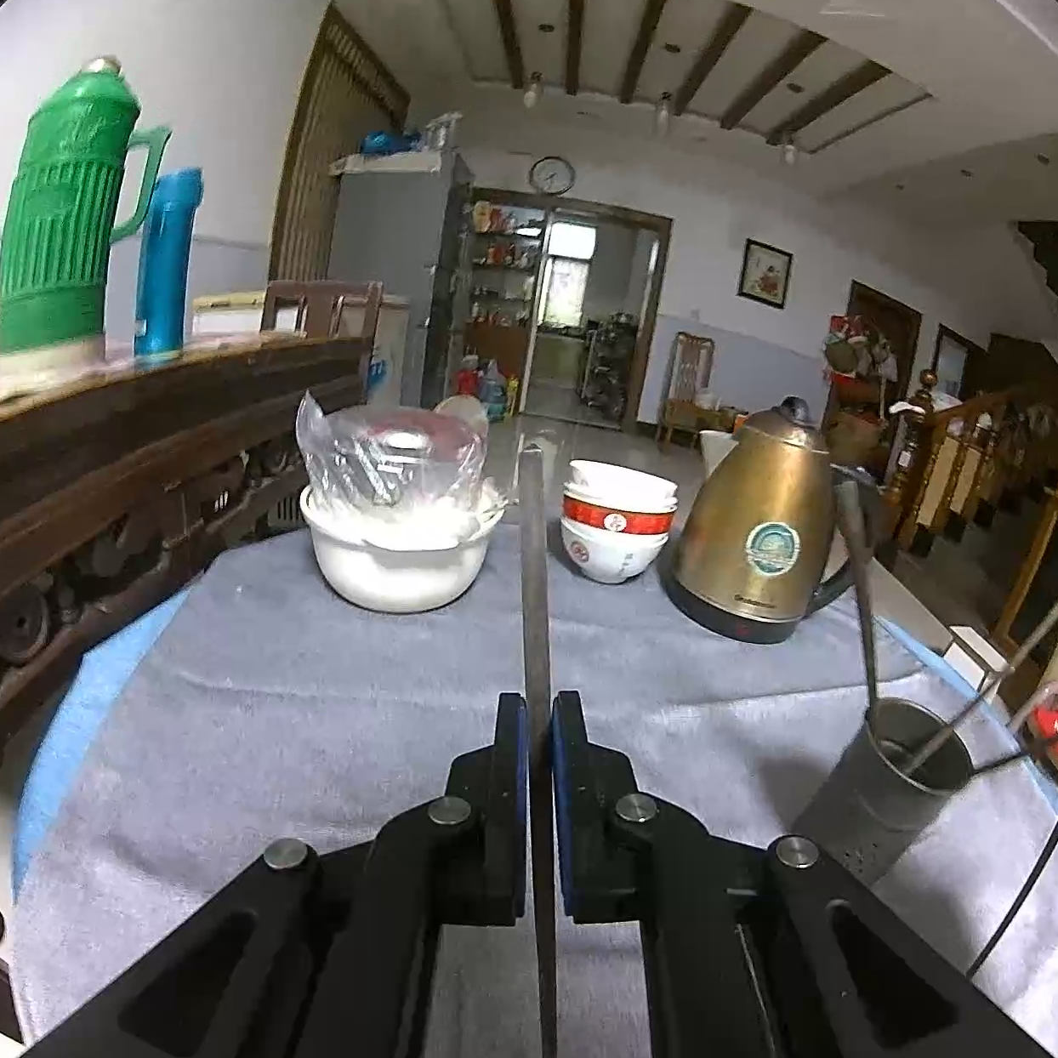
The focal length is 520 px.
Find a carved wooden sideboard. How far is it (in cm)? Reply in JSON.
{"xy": [136, 467], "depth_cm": 33.8}
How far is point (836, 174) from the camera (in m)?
2.743
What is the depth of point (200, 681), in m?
0.313
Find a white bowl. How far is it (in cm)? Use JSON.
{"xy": [377, 578], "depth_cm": 40.8}
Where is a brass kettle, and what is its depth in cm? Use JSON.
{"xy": [745, 563], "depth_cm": 45.3}
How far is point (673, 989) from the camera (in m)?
0.045
